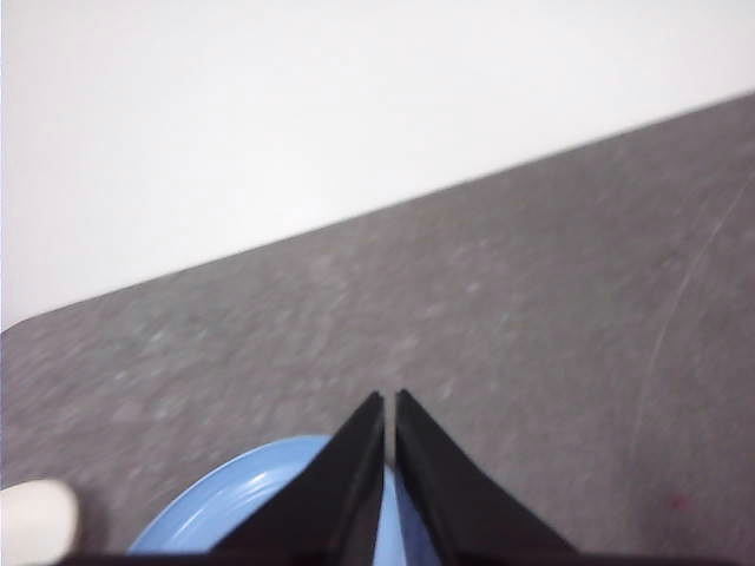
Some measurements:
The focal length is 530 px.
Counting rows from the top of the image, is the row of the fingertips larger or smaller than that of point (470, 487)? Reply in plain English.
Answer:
The row number is smaller for the fingertips.
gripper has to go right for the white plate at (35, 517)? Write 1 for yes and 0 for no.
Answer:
0
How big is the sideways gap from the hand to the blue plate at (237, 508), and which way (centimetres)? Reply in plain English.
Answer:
The lateral offset of the blue plate at (237, 508) from the gripper fingertips is 10.3 centimetres to the left.
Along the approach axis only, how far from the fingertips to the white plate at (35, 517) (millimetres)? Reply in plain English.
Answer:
Only counting the approach direction, the white plate at (35, 517) is forward of the fingertip plane by 228 millimetres.
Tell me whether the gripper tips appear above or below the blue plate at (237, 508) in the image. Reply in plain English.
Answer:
In the image, the gripper tips are above the blue plate at (237, 508).
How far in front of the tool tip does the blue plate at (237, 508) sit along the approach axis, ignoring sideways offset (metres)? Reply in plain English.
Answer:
The forward offset of the blue plate at (237, 508) from the gripper's fingertips along the gripper's pointing direction is 0.182 metres.
